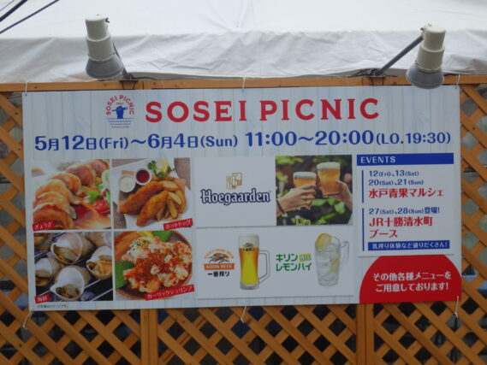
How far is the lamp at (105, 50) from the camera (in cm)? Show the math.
Endpoints: (106, 17), (106, 80)
Real size ≈ 21.0 cm
Size in the image = 80 − 17 = 63 px
Focal length ≈ 590 px
Distance from the camera = focal length × real size / size in the image = 590 × 21.0 / 63 = 196.7 cm
